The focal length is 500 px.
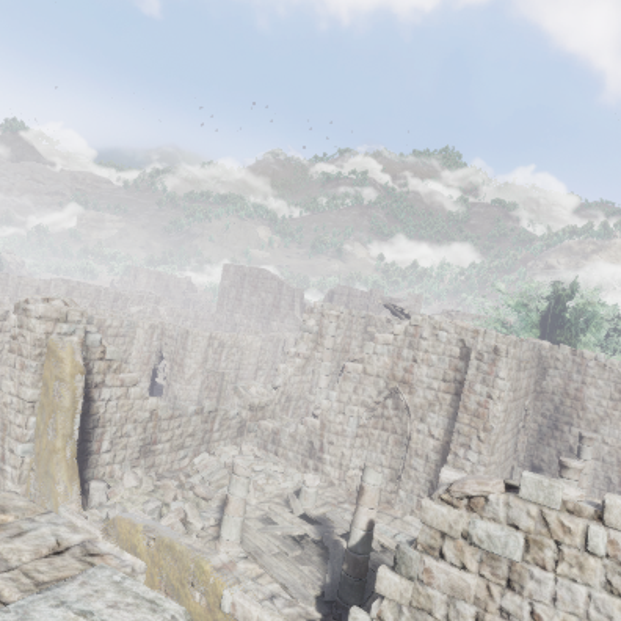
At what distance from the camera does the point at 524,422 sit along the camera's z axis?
2376cm

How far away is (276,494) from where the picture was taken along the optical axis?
58.4ft

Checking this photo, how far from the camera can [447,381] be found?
17.6 meters

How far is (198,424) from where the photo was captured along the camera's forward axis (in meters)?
19.3

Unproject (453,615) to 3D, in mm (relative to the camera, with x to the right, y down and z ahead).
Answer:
(2109, 4465, 7430)

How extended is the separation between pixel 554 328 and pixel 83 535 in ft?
126

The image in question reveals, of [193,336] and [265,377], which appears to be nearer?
[193,336]

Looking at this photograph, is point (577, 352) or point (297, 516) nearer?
point (297, 516)

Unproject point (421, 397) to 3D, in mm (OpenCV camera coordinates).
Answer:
(4014, 3159, 18115)

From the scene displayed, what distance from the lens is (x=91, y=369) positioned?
1511 cm

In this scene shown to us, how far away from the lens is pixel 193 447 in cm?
1932

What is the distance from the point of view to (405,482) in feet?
58.9

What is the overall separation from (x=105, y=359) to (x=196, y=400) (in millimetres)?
16523

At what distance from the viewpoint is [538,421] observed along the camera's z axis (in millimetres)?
24547

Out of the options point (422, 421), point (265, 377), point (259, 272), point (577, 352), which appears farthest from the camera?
point (259, 272)

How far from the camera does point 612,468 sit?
23.0 metres

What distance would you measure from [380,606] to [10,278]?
1878 inches

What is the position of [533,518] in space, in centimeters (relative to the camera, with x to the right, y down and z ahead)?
(313, 291, 701)

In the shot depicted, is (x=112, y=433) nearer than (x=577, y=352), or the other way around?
(x=112, y=433)

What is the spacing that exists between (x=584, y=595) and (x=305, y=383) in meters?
18.8

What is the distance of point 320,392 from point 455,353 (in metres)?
9.49

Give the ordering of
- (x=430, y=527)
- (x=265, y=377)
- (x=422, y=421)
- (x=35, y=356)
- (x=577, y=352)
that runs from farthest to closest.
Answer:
(x=265, y=377)
(x=577, y=352)
(x=422, y=421)
(x=35, y=356)
(x=430, y=527)

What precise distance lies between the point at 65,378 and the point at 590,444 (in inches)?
689
